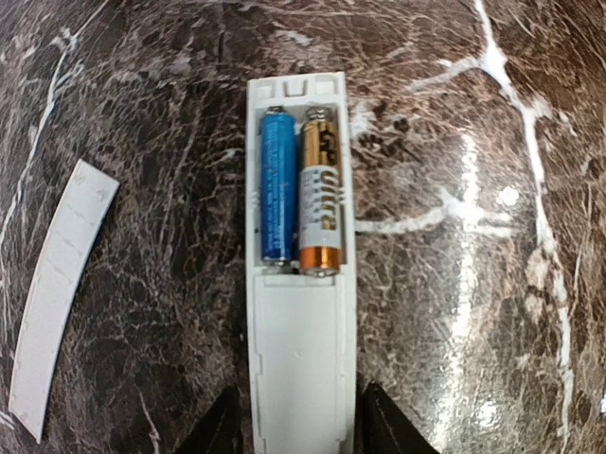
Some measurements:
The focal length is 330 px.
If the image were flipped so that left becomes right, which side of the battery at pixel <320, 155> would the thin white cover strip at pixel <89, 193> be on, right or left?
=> Right.
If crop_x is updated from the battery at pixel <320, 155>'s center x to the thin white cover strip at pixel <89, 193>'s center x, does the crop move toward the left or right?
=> Left.
